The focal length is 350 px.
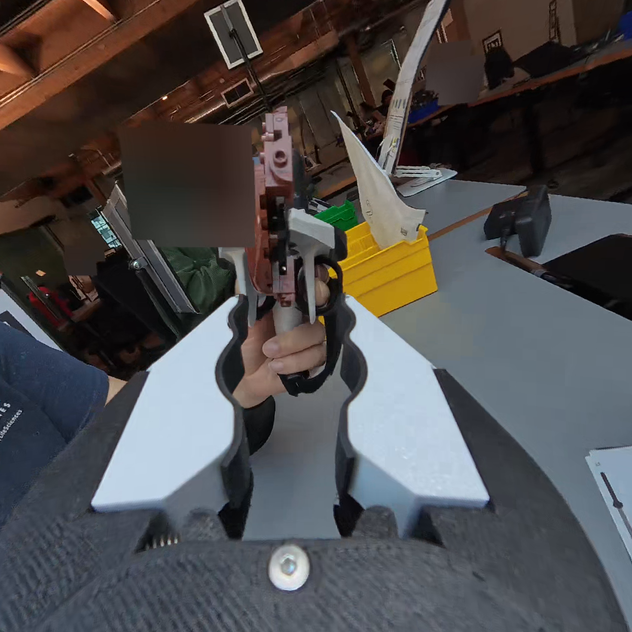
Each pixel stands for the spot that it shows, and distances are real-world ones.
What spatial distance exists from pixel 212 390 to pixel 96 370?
0.42 metres

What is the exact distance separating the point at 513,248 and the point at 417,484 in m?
0.59

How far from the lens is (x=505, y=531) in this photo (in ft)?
0.19

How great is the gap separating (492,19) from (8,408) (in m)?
6.60

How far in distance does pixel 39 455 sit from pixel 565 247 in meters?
0.69

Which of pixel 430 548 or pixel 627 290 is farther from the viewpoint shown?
pixel 627 290

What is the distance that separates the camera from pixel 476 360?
38.8 centimetres

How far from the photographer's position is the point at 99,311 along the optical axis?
2875 millimetres

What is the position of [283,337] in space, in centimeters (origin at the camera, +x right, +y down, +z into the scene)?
(-2.4, 1.6, 24.6)

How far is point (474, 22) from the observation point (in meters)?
4.89

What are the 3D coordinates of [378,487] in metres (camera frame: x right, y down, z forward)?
(0.012, 0.034, 0.067)

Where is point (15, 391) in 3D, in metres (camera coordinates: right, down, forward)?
(-0.314, 0.079, 0.340)

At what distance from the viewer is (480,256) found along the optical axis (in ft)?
1.94

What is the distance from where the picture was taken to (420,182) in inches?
47.95

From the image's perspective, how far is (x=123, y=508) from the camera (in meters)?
0.06

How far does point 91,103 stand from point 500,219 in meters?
5.47

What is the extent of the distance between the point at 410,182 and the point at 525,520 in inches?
53.54

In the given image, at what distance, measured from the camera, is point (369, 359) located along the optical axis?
0.10m

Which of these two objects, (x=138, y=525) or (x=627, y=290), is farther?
(x=627, y=290)

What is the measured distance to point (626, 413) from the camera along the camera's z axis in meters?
0.27
